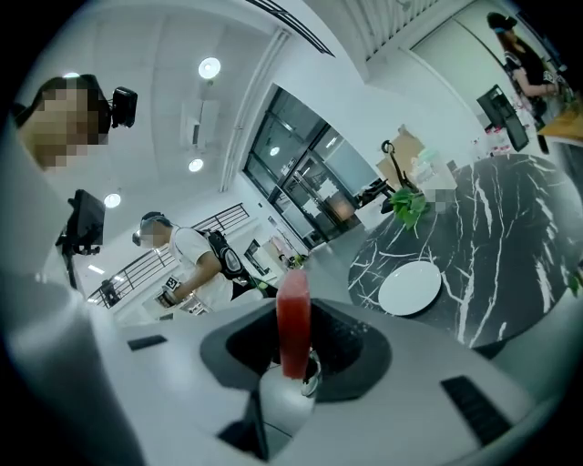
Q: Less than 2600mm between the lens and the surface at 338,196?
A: No.
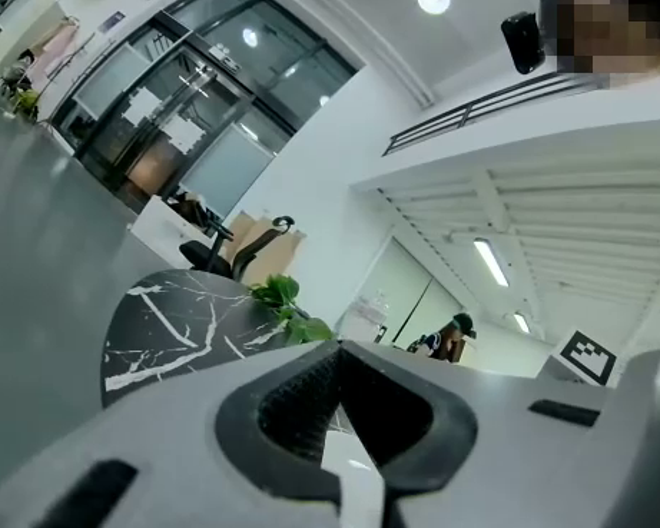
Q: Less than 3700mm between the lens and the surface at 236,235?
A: Yes.
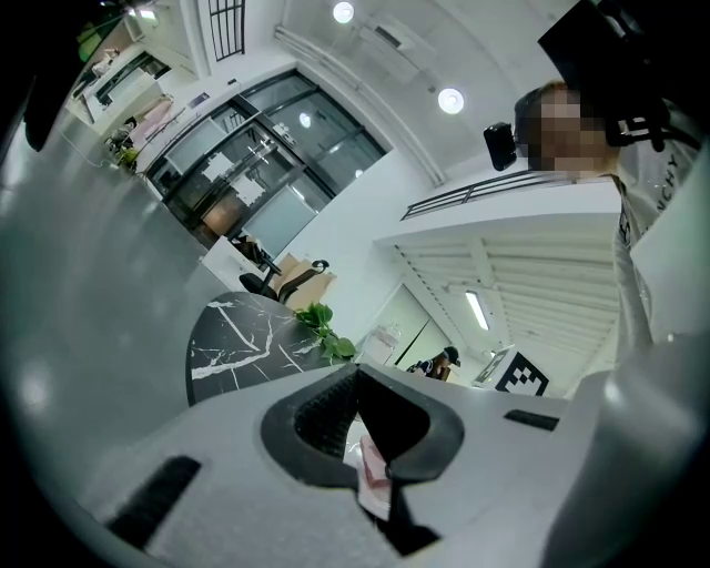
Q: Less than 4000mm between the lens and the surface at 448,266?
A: Yes.
